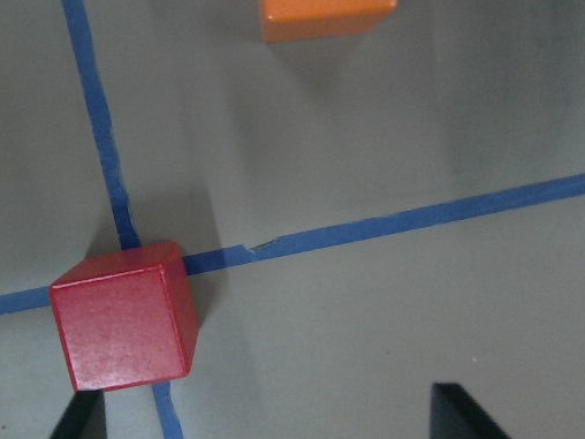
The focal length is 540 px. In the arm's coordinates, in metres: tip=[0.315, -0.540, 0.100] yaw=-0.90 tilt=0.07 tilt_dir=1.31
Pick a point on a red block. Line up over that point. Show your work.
Red block: pixel (123, 305)
Going straight down, the gripper lands at: (257, 309)
Error right in the picture ≈ -0.054 m
Error up in the picture ≈ 0.015 m
Picture right, in the arm's axes = (cos(yaw), sin(yaw)) = (cos(-0.90), sin(-0.90)) = (0.622, -0.783)
Picture up, in the arm's axes = (-sin(yaw), cos(yaw)) = (0.783, 0.622)
Move = error right × picture right + error up × picture up = -0.054 × (0.622, -0.783) + 0.015 × (0.783, 0.622) = (-0.022, 0.052) m
New position = tip + move = (0.315, -0.540) + (-0.022, 0.052) = (0.293, -0.488) m
Length of the move = √((-0.022)² + 0.052²) = 0.056 m
Lined up before moving (within 0.02 m)? 0.056 ≥ 0.02, so no
